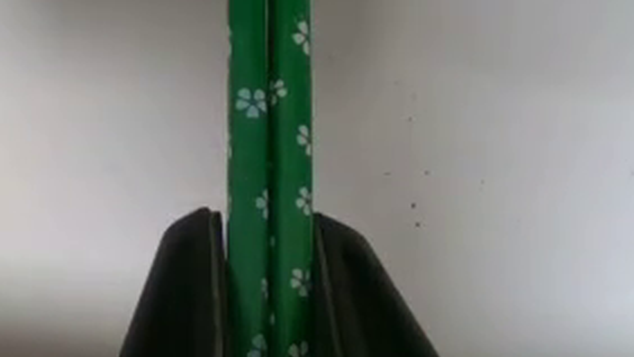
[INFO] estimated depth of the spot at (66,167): 20.8 cm
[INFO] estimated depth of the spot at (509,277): 22.1 cm
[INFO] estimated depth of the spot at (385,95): 20.5 cm
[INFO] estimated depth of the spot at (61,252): 21.5 cm
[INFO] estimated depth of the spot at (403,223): 21.4 cm
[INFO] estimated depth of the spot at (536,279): 22.1 cm
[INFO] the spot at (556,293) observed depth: 22.2 cm
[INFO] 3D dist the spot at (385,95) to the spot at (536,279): 7.0 cm
